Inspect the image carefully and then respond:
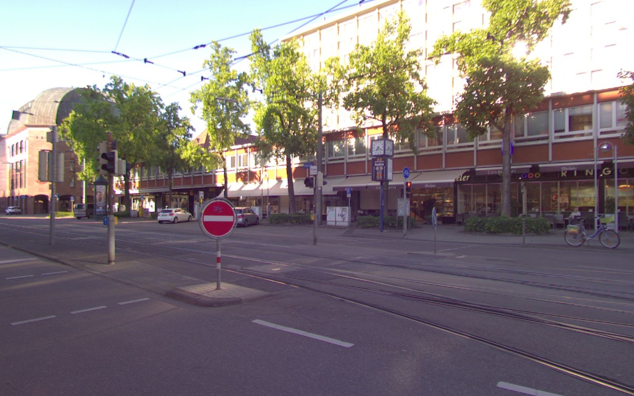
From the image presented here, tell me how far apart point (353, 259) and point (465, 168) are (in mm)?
19727

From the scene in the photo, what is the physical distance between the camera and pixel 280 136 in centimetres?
3155

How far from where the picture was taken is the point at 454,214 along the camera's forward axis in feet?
113

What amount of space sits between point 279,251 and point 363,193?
23384 millimetres

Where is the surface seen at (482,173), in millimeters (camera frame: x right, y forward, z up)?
(11132, 28077, 1627)

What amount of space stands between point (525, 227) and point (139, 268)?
49.4 ft

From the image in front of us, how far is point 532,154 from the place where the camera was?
2599 centimetres

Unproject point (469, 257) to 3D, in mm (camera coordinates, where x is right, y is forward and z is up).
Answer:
(4799, 13082, -1806)

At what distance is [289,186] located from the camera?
113 feet

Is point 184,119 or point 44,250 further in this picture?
point 184,119

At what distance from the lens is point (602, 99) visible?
23.6m

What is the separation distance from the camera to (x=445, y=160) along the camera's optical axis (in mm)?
29783

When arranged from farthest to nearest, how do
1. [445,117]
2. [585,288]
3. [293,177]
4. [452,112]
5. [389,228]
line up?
[293,177]
[445,117]
[389,228]
[452,112]
[585,288]

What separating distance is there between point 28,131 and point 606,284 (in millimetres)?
90376

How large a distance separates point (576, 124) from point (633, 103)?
10600mm

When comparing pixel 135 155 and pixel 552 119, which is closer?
pixel 552 119

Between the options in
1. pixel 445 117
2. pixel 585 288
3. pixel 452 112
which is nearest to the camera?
pixel 585 288

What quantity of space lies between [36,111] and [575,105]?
8551 centimetres

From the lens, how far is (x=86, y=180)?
6193 cm

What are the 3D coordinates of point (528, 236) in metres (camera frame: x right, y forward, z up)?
(10.76, 21.32, -1.90)

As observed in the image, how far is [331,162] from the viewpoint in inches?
1617

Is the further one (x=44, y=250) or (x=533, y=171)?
(x=533, y=171)

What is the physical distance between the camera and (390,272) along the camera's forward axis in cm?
951
